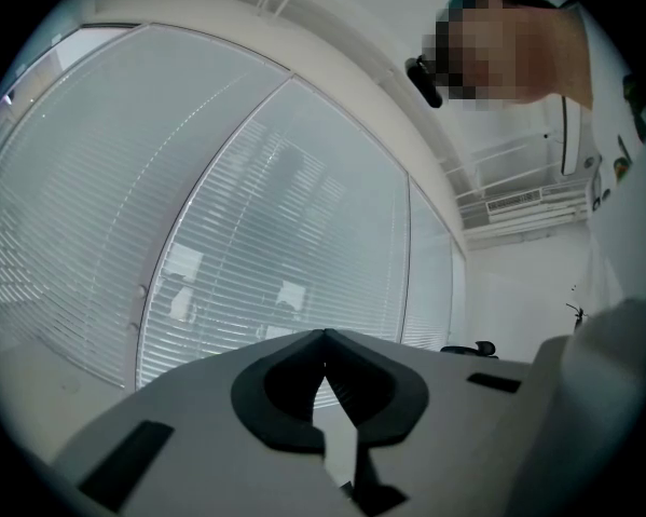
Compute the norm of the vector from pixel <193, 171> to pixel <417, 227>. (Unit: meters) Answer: 1.388m
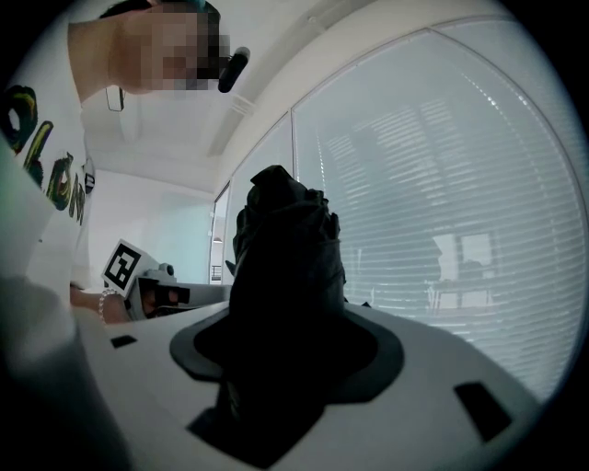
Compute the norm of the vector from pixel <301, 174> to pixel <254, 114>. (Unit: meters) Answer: 1.713m
